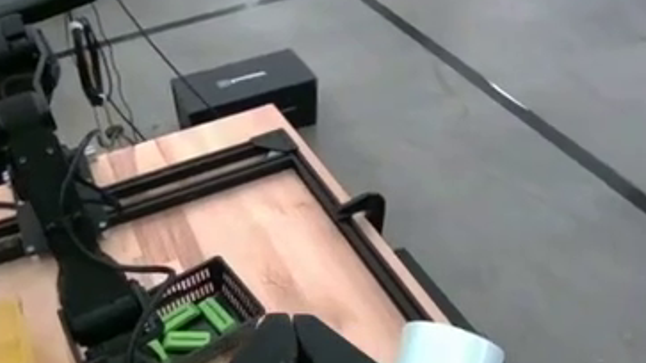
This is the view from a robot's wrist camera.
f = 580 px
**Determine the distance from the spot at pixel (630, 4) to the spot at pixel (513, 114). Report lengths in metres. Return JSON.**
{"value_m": 1.25}

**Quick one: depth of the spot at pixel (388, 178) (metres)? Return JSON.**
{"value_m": 2.29}

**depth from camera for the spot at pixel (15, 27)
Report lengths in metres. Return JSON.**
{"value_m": 0.48}

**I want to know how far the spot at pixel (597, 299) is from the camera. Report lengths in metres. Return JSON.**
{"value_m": 1.87}

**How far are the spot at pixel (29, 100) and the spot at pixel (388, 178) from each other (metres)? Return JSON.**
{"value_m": 1.89}

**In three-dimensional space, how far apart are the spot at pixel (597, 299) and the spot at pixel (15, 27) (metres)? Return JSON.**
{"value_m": 1.84}

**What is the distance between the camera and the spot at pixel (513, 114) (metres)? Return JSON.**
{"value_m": 2.61}

